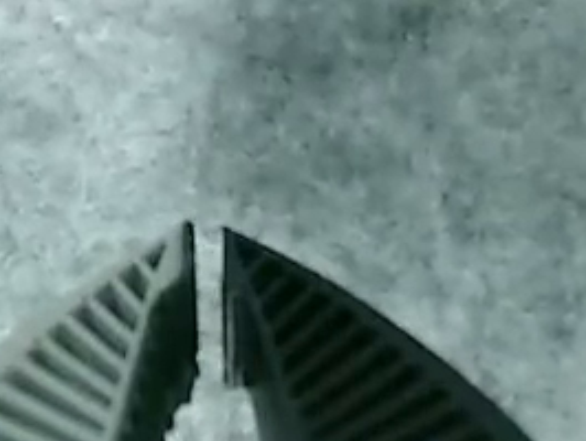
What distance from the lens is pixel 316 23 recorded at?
12.9cm

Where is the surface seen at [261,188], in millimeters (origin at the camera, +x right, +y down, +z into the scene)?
(-4, -4, 137)

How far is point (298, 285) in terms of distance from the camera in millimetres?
112

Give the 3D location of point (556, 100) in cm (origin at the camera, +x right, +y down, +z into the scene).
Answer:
(3.5, -1.6, 12.9)

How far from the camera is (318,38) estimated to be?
12.9 centimetres

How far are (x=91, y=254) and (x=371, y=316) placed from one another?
52 mm

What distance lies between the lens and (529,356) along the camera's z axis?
0.466ft

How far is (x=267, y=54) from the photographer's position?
13.1cm

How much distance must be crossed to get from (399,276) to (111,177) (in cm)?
4.2

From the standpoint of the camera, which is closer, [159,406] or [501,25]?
[159,406]

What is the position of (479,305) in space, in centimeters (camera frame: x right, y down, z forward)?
(2.6, 1.2, 14.0)

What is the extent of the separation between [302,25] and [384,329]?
4.5 centimetres

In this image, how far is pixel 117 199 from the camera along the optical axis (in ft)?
0.46

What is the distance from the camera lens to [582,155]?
0.13 meters

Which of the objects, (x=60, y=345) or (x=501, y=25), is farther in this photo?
(x=501, y=25)

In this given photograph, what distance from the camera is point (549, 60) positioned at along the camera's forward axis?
128mm

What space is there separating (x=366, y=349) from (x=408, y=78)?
4.3cm

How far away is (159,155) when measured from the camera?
0.14m

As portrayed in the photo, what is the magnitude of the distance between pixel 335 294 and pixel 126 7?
49 mm

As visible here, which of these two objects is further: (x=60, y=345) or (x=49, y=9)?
(x=49, y=9)
